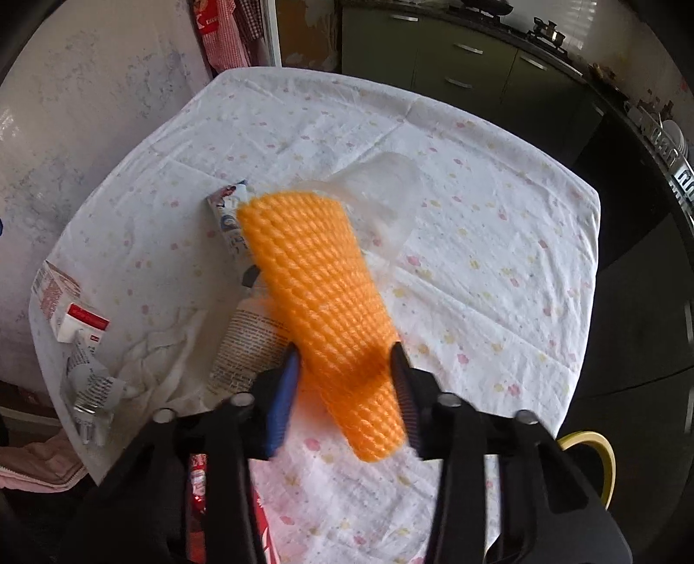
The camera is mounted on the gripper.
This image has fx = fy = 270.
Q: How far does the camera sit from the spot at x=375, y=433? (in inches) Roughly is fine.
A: The spot at x=375, y=433 sits about 4 inches away.
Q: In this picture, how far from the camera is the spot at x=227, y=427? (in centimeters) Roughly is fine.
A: I'd say 6 centimeters.
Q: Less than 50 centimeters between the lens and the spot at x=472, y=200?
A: yes
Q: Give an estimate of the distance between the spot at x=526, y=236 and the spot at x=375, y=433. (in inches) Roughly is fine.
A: It's about 8 inches.
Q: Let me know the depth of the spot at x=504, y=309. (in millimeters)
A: Approximately 174 millimeters.
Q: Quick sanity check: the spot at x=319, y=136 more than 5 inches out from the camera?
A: yes
